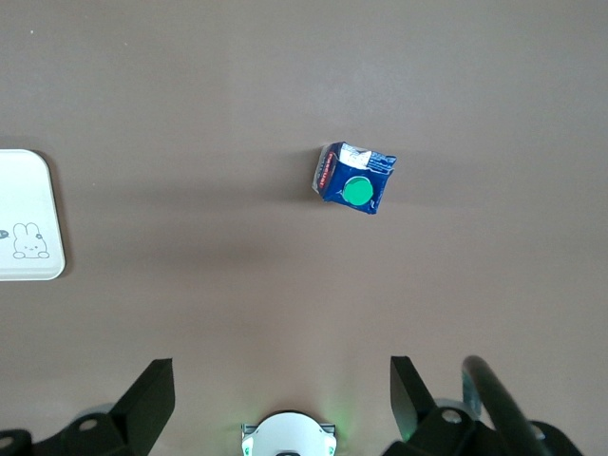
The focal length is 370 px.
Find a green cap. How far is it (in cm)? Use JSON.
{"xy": [357, 192], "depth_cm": 41.3}
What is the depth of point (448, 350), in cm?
69.8
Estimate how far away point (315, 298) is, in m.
0.663
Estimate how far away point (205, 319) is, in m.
0.667
